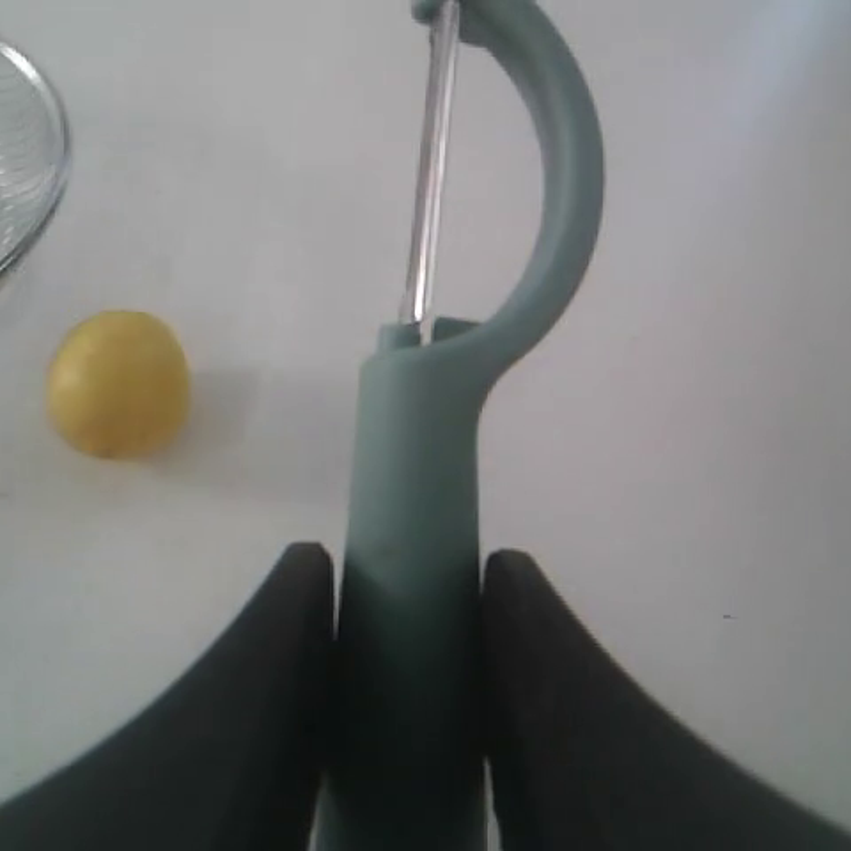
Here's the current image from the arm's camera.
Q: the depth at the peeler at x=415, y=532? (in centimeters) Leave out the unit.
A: 10.9
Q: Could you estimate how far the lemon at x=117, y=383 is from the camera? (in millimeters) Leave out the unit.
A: 340
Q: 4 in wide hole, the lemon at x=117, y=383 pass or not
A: Yes
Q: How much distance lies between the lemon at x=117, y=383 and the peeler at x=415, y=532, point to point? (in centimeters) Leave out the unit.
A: 25.8
